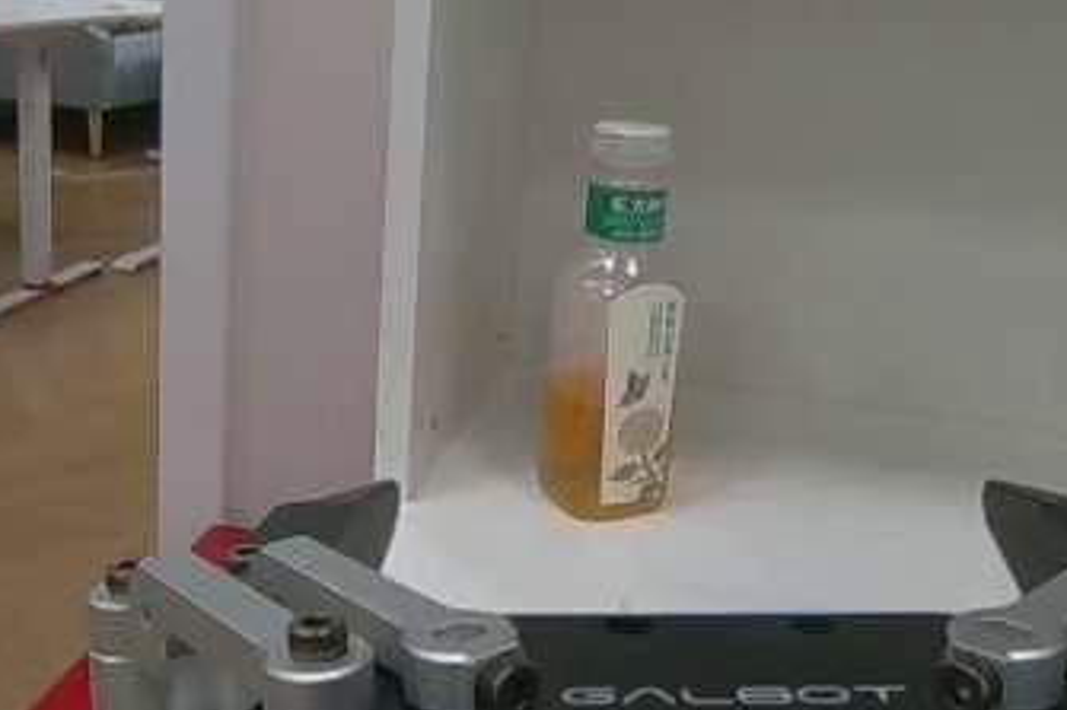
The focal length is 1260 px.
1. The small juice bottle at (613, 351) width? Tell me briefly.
Close to 6.5 centimeters.
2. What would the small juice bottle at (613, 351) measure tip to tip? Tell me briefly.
Maybe 20.3 centimeters.
